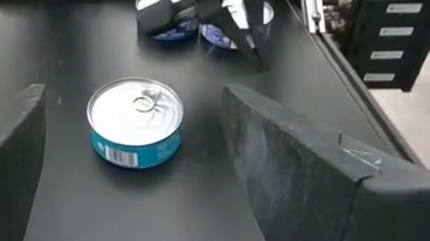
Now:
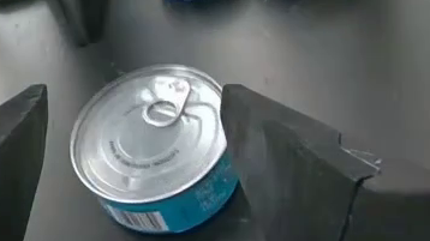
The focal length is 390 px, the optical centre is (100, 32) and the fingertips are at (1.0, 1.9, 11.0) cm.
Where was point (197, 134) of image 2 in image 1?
[161, 119]
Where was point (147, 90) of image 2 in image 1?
[134, 89]
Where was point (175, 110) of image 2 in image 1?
[151, 104]
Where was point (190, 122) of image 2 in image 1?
[158, 112]
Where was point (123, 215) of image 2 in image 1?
[114, 152]
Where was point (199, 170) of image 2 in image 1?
[162, 136]
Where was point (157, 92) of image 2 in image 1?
[142, 92]
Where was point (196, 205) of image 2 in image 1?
[155, 154]
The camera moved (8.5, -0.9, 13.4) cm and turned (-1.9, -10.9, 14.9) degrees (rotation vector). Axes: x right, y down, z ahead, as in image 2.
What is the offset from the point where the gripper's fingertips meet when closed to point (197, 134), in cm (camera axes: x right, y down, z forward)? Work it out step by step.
Same point in image 1: (161, 119)
Lens distortion: small
Corrected for the turn = (161, 119) rotated by (1.9, 10.9, -14.9) degrees = (259, 81)
Shift in x = 259 − 197 = 62 px
Pixels from centre = 259 − 100 = 159 px
Depth = (focal length × move right − pixels from centre × move ahead) / shift = (390 × 8.5 − 159 × 13.4) / 62 = (3315 − 2130.6) / 62 = 1184.4 / 62 = 19.1 cm
Right of the camera = (x − centre x) × depth / focal length = (197 − 100) × 19.1 / 390 = 4.8 cm
Down from the camera = (y − centre y) × depth / focal length = (134 − 32) × 19.1 / 390 = 5.0 cm
Offset = (right, down, depth) − fingertips = (4.8, 5.0, 19.1) − (1.0, 1.9, 11.0) = (3.8, 3.1, 8.1) cm
If I closed now, would that point be between the fingertips? no
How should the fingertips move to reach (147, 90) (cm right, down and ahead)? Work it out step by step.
Same point in image 1: (134, 89)
Lens distortion: small
Corrected for the turn = (134, 89) rotated by (1.9, 10.9, -14.9) degrees = (222, 57)
Shift in x = 222 − 147 = 75 px
Pixels from centre = 222 − 100 = 122 px
Depth = (focal length × move right − pixels from centre × move ahead) / shift = (390 × 8.5 − 122 × 13.4) / 75 = (3315 − 1634.8) / 75 = 1680.2 / 75 = 22.4 cm
Right of the camera = (x − centre x) × depth / focal length = (147 − 100) × 22.4 / 390 = 2.7 cm
Down from the camera = (y − centre y) × depth / focal length = (90 − 32) × 22.4 / 390 = 3.3 cm
Offset = (right, down, depth) − fingertips = (2.7, 3.3, 22.4) − (1.0, 1.9, 11.0) = (1.7, 1.4, 11.4) cm
If I closed now, would that point be between the fingertips? no
